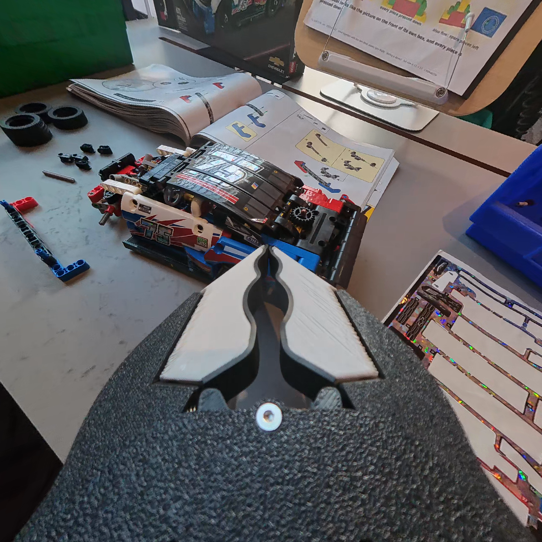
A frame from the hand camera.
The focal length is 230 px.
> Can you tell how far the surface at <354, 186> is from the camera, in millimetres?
I'd say 312 millimeters.
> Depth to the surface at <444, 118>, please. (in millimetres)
Looks like 470 millimeters.
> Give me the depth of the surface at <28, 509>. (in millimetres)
Depth: 217 millimeters.
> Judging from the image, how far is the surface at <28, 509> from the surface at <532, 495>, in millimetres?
The distance is about 414 millimeters.
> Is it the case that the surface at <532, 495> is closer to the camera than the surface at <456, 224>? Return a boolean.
True
